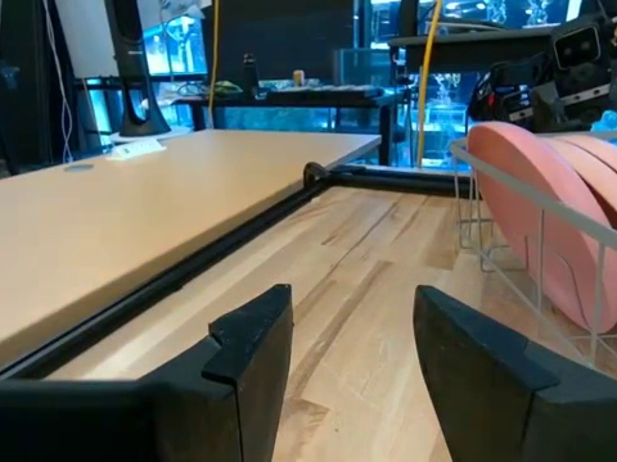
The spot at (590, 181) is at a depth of 327 mm.
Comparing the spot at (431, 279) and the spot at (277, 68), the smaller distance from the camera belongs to the spot at (431, 279).
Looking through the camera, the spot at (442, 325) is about 86 mm away.
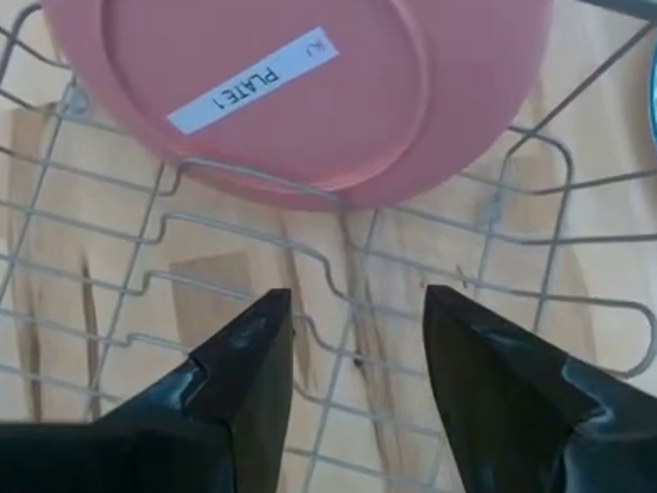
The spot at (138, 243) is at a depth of 288 mm.
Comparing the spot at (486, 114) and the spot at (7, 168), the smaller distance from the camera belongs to the spot at (486, 114).
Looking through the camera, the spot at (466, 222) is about 298 mm away.
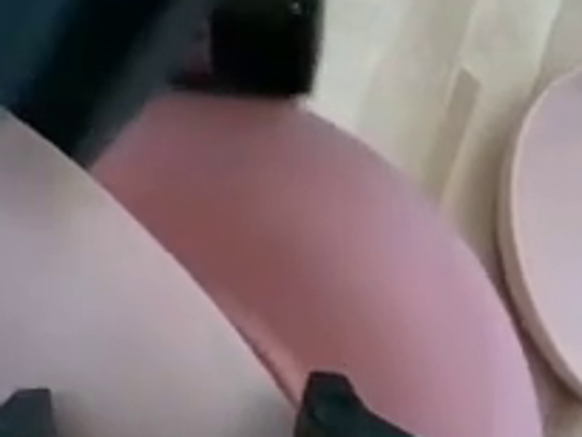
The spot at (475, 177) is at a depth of 481 mm.
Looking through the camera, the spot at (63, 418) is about 106 mm away.
